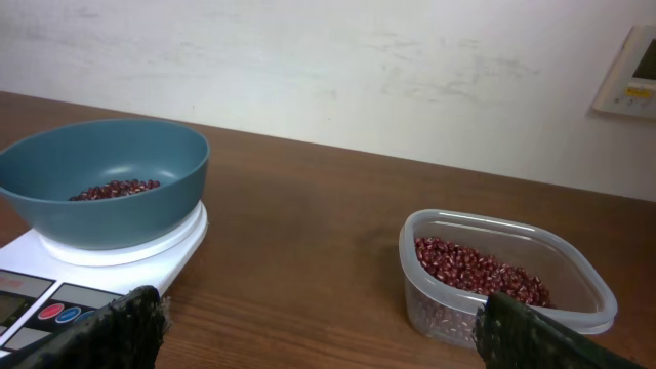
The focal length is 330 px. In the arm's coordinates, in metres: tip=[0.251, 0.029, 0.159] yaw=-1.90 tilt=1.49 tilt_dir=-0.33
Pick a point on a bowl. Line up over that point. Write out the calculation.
Bowl: pixel (72, 158)
Spot straight below the gripper: below the picture
Error right in the picture ~ -0.257 m
Error up in the picture ~ 0.241 m
Picture right, in the arm's axes = (cos(yaw), sin(yaw)) = (cos(-1.90), sin(-1.90)) = (-0.323, -0.946)
Picture up, in the arm's axes = (-sin(yaw), cos(yaw)) = (0.946, -0.323)
Move = error right * picture right + error up * picture up = -0.257 * (-0.323, -0.946) + 0.241 * (0.946, -0.323) = (0.311, 0.165) m
Goal = tip + move = (0.251, 0.029) + (0.311, 0.165) = (0.562, 0.194) m
Length of the move = sqrt(0.311**2 + 0.165**2) = 0.352 m
Lined up before moving (within 0.02 m)? 0.352 >= 0.02, so no
